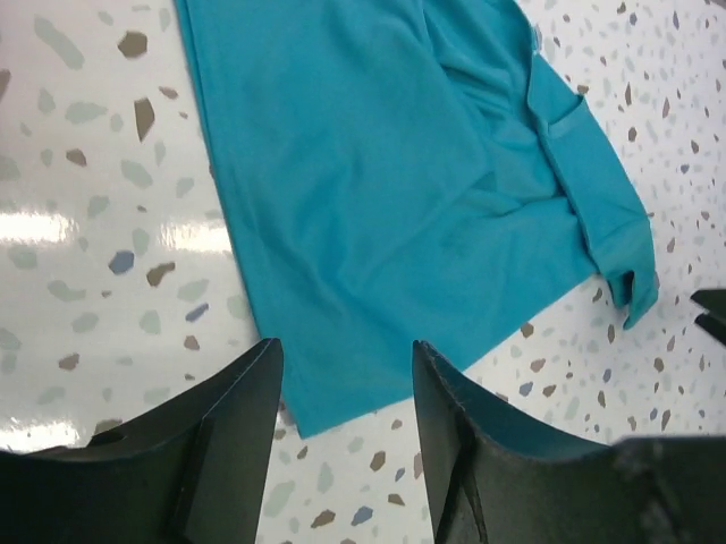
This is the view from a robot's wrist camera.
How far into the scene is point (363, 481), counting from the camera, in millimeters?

338 millimeters

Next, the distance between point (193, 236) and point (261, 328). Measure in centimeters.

7.5 centimeters

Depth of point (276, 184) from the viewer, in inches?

12.1 inches

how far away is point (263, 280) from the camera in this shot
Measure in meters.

0.300 meters

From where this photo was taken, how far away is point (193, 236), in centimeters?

28.4 centimeters

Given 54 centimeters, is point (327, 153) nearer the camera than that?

Yes

